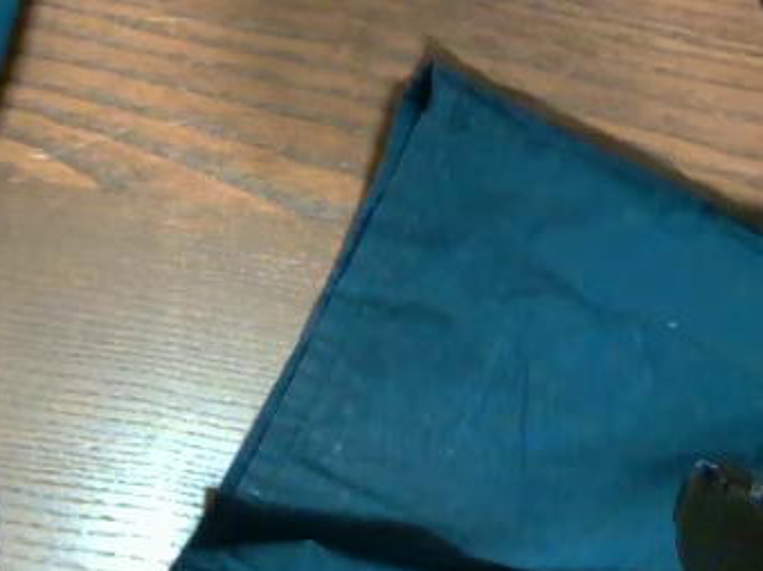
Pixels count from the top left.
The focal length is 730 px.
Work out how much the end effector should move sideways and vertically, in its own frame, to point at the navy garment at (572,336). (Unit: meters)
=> right: 0.09 m, down: 0.09 m
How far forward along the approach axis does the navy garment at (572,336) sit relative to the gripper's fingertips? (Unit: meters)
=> about 0.17 m
